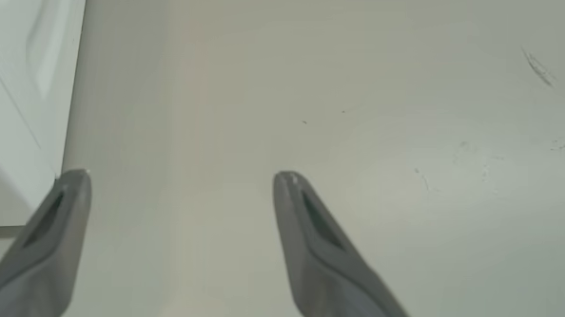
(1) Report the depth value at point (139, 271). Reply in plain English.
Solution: Approximately 33.9 cm.
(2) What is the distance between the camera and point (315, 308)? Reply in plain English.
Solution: It's 8.7 cm away.
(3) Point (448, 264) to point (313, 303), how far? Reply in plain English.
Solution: ~31.7 cm
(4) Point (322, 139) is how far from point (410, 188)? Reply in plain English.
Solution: Roughly 7.9 cm.
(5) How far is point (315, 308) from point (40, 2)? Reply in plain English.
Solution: That's roughly 33.0 cm.
